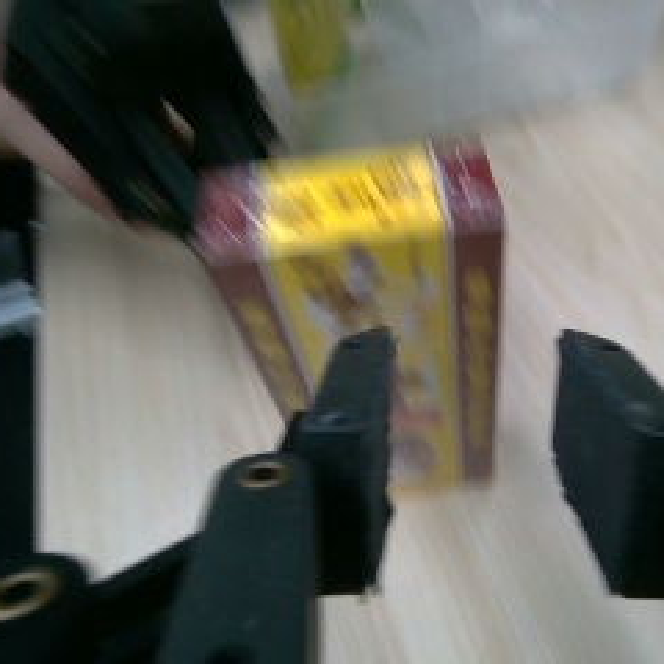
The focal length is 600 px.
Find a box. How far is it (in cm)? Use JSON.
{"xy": [374, 297], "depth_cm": 13.5}
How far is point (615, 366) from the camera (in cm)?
8.8
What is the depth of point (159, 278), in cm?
28.5
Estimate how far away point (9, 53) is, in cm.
16.8
